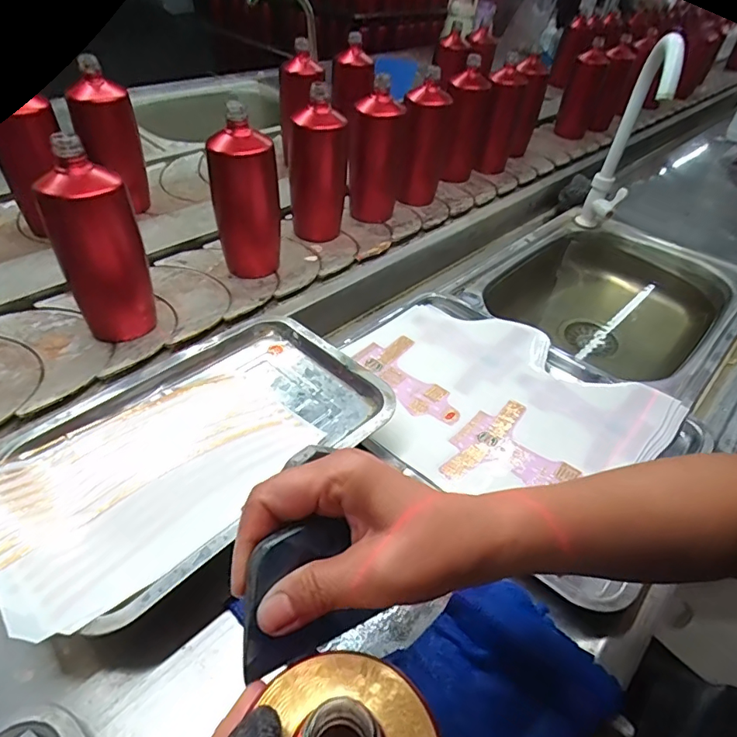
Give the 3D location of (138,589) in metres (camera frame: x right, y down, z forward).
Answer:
(-0.155, 0.149, 0.333)

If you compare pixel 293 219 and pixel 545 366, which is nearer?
pixel 545 366

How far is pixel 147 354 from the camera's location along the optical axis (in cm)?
54.6

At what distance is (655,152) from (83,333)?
1.413 meters

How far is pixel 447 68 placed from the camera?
1.372 m

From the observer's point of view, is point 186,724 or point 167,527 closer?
point 186,724

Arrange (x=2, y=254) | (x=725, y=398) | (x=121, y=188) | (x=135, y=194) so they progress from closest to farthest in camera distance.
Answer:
1. (x=121, y=188)
2. (x=725, y=398)
3. (x=2, y=254)
4. (x=135, y=194)

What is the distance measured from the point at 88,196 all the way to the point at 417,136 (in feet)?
1.836

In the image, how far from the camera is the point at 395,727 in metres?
0.179

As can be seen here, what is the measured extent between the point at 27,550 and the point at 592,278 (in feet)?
2.940

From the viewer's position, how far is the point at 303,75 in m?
0.920

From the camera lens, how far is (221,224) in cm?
65.5

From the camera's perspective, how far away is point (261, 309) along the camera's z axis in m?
0.633

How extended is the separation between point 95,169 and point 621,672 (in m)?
0.638

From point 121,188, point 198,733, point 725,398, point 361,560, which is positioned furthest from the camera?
point 725,398

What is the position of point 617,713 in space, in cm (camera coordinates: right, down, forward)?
(15.5, 21.4, 30.7)

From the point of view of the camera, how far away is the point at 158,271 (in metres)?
0.681

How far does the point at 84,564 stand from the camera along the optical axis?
339mm

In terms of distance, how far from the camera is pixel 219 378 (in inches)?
19.62

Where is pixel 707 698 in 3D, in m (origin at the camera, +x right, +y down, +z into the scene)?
(0.252, 0.246, 0.369)

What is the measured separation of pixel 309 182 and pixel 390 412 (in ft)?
1.459

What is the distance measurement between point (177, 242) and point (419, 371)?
1.365 feet
